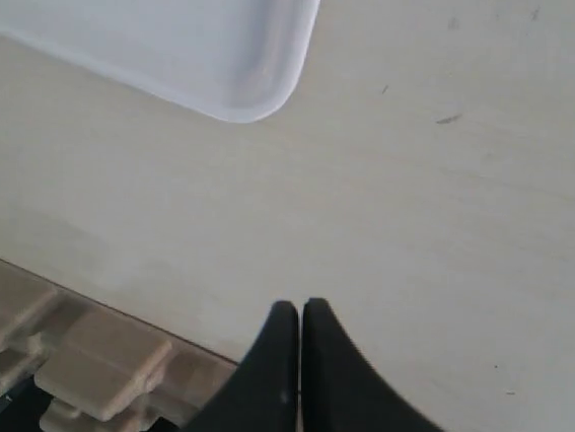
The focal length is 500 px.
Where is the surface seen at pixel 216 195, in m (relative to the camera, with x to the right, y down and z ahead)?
(-0.035, -0.010, 0.249)

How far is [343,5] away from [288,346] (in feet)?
0.469

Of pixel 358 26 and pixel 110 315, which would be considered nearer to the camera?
pixel 358 26

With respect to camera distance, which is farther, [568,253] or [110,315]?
[110,315]

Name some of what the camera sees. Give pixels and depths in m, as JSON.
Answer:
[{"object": "white tray", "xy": [250, 93], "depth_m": 0.215}]

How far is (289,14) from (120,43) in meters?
0.084

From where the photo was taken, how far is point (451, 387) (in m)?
0.245

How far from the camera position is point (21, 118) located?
0.275m

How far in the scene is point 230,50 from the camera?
214 mm

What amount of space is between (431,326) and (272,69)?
0.450ft

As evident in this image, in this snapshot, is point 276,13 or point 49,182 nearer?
point 276,13

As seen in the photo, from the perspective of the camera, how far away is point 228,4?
206mm

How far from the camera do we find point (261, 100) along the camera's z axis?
8.35 inches

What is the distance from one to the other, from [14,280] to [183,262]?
0.413 ft

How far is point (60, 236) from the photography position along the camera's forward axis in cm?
30.5

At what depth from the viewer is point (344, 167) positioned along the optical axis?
21.7 cm

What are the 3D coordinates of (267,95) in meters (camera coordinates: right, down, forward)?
(-0.009, -0.051, 0.211)

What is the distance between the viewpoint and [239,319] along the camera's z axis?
27.9 cm
